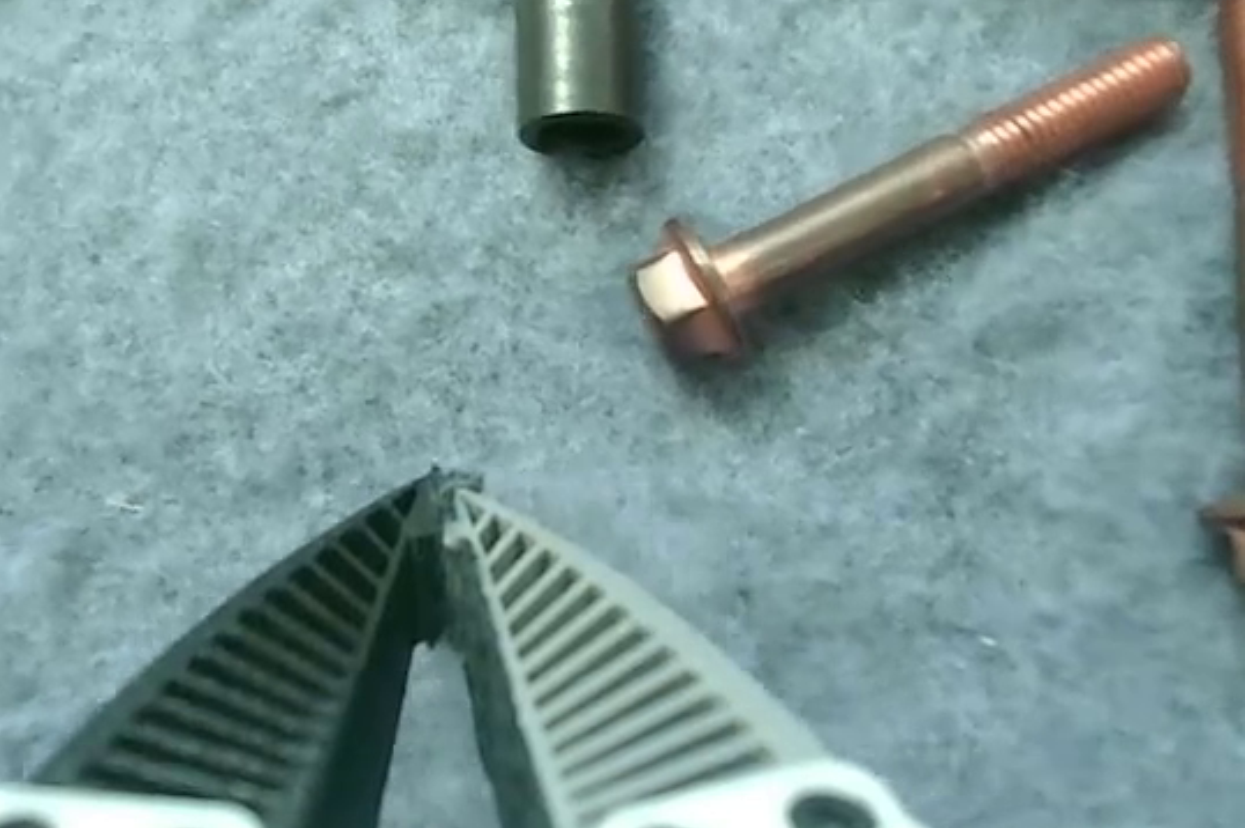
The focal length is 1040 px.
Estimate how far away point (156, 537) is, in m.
0.156
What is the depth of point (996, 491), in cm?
13.2
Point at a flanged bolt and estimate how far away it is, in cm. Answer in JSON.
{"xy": [910, 200], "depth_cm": 13.2}
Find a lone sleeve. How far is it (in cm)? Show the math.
Location: (575, 15)
Opposite edges: (515, 19), (638, 16)
Span in pixels = sqrt((638 - 515)**2 + (19 - 16)**2) = 123 px
Physical span ~ 1.7 cm
Distance from the camera = focal length * physical span / span in pixels = 1040 * 1.7 / 123 = 14.4 cm
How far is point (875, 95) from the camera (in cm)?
14.3
